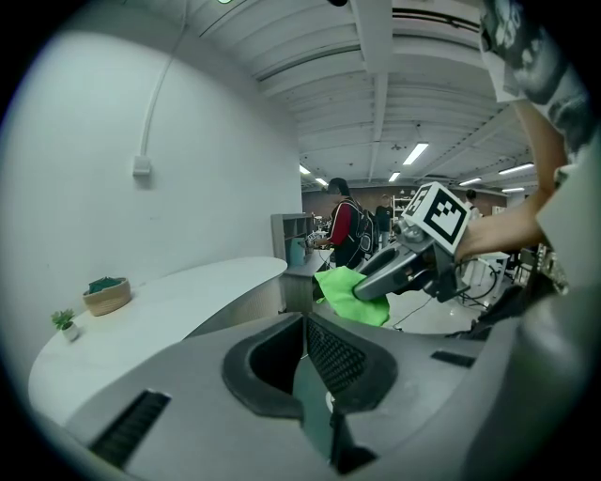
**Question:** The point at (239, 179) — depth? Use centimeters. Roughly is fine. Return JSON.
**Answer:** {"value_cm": 107}

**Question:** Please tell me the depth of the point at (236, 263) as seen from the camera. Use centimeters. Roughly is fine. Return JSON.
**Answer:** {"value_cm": 81}

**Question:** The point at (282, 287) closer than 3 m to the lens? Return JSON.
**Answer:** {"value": true}

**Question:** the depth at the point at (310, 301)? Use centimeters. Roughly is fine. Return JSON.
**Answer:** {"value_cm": 153}

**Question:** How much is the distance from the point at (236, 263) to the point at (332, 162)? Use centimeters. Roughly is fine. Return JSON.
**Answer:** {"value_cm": 410}

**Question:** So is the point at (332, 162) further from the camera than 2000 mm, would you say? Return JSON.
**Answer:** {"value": true}

